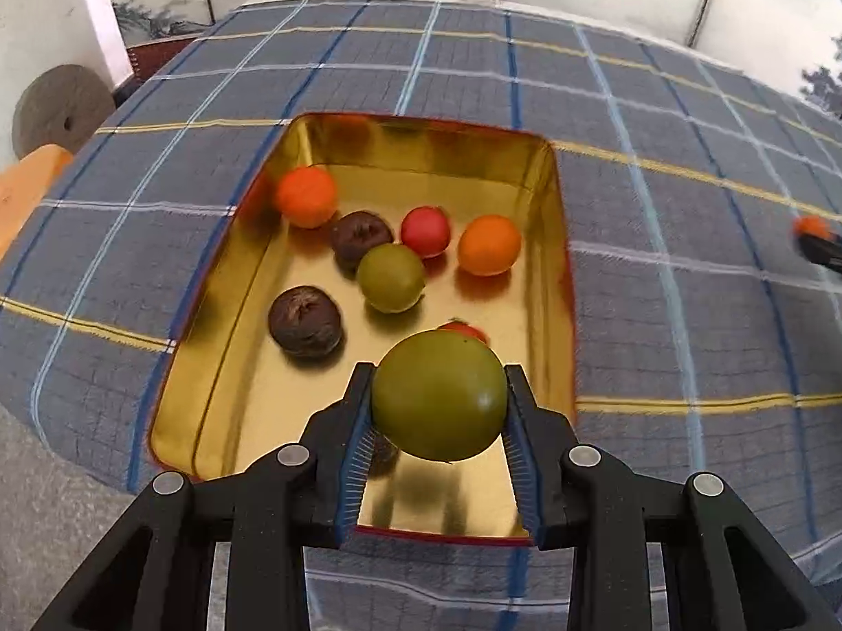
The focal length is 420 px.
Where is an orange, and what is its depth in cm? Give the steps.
Location: (489, 244)
Opposite edges: (482, 275), (497, 215)
Span in pixels = √((497 − 482)² + (275 − 215)²) = 62 px
Real span ≈ 3.6 cm
Distance from the camera = focal length × real span ÷ span in pixels = 420 × 3.6 ÷ 62 = 24.4 cm
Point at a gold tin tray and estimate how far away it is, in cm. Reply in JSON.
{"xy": [234, 399], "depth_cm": 19.8}
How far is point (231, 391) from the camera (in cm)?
20.1
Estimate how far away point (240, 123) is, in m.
0.34
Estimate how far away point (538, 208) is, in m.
0.28
